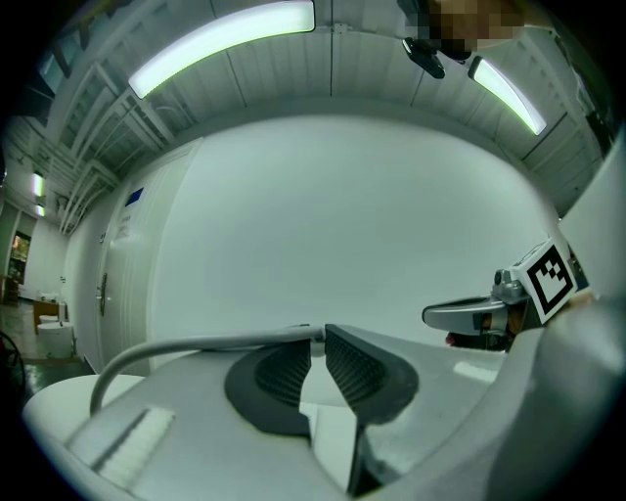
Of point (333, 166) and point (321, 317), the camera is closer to point (321, 317).
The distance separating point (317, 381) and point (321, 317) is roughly 21 cm.
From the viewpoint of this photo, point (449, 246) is 46 cm away.
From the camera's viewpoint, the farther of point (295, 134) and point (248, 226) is point (295, 134).
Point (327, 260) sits 47 cm from the camera.
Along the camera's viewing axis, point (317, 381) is 37 cm out.
